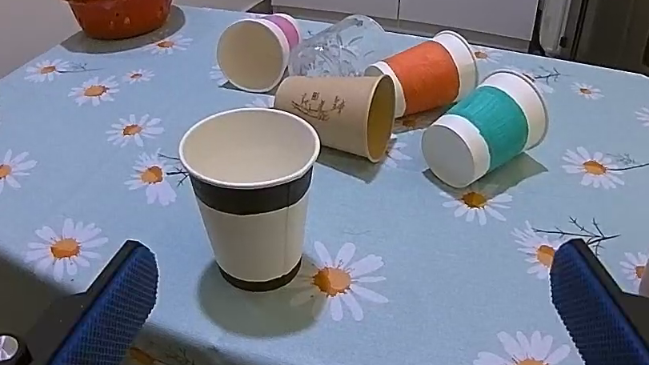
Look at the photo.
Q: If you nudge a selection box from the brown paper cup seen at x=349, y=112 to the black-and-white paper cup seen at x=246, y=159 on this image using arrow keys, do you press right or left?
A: Left.
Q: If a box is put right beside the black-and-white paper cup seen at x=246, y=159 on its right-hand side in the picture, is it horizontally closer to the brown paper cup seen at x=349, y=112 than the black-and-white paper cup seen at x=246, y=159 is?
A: Yes.
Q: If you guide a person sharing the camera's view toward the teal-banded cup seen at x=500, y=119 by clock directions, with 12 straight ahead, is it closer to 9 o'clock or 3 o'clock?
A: 3 o'clock.
